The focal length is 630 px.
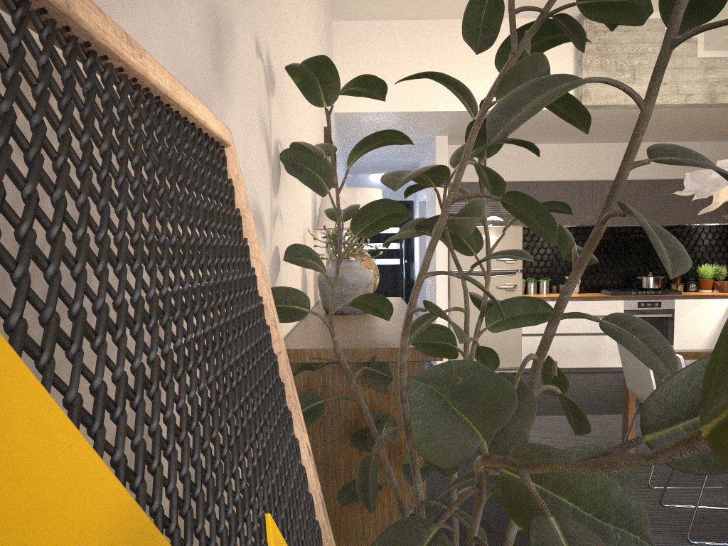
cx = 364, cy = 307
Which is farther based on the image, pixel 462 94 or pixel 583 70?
pixel 583 70

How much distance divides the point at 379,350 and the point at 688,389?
3.91 feet

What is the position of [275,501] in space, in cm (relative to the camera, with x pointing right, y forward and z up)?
(-9, 67, -21)

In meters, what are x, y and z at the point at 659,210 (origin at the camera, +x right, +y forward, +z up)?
(3.49, 7.44, 1.14)

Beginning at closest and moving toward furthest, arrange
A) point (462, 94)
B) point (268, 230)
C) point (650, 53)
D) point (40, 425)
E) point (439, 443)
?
point (40, 425), point (439, 443), point (462, 94), point (268, 230), point (650, 53)

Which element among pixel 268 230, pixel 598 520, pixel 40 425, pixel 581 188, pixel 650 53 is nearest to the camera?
pixel 40 425

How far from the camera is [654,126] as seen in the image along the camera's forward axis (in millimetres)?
6702

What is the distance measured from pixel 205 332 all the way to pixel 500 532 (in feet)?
9.81

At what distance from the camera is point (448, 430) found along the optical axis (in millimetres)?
577

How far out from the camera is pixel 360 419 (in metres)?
1.76

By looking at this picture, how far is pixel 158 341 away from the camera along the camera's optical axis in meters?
0.44

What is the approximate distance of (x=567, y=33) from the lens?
124 centimetres

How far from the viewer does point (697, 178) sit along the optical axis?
344cm

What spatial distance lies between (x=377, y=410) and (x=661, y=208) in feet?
22.3

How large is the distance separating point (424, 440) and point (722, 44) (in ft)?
20.4

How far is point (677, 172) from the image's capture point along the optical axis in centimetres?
774

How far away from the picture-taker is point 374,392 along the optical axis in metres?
1.76

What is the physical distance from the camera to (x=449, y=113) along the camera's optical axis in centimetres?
594

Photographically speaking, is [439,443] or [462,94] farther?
[462,94]

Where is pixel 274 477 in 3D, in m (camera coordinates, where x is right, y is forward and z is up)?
(-0.10, 0.68, -0.18)

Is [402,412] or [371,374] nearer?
[402,412]

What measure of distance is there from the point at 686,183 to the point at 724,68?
269 cm

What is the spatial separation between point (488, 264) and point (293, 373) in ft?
2.00
